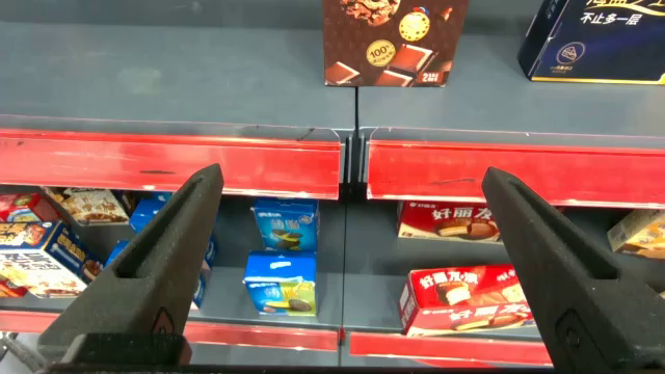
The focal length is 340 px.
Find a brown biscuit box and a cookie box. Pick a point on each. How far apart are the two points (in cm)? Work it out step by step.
Brown biscuit box: at (364, 24), depth ~ 19.7 cm
Cookie box: at (468, 299), depth ~ 38.2 cm
Offset across the image ~ 25.9 cm
Depth offset = 38.2 - 19.7 = 18.5 cm
Straight-line distance = sqrt(offset across the image**2 + depth offset**2) = sqrt(25.9**2 + 18.5**2) = 31.8 cm
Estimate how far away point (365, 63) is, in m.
0.215
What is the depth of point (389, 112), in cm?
20.7
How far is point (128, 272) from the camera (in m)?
0.078
